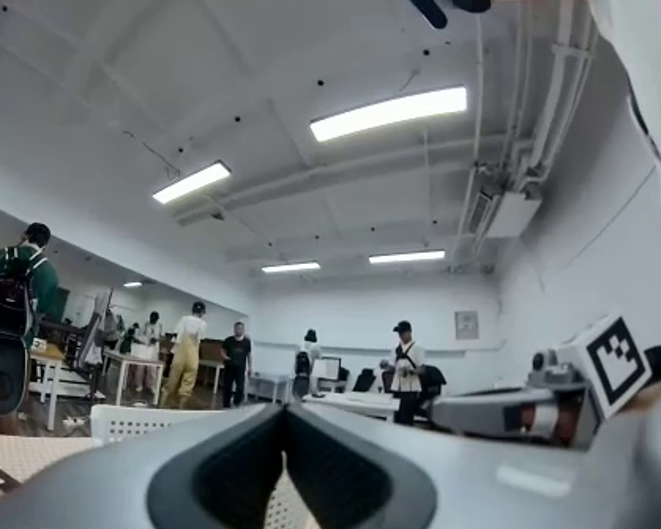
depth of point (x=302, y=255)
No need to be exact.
497 cm

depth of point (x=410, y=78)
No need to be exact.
178 cm

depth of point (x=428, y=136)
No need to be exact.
261 cm

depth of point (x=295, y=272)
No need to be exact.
531 cm

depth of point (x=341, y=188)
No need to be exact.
335 cm

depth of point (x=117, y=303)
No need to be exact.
439 cm

